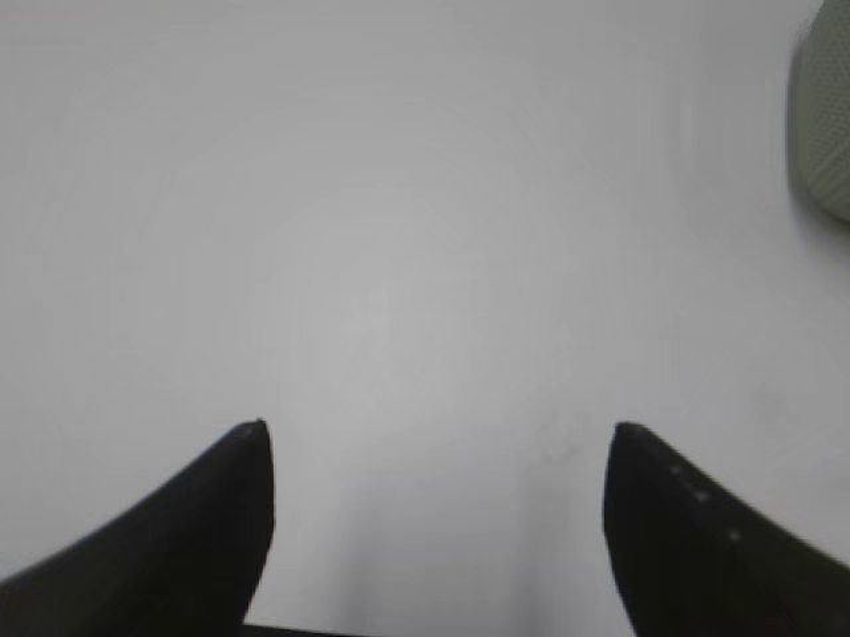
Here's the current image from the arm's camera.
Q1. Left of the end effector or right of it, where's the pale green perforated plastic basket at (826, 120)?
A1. Right

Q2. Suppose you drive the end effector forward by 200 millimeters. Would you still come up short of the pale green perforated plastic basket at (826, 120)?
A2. Yep

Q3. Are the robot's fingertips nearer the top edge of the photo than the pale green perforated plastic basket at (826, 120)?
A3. Nope

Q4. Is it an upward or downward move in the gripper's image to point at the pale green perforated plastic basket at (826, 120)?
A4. Up

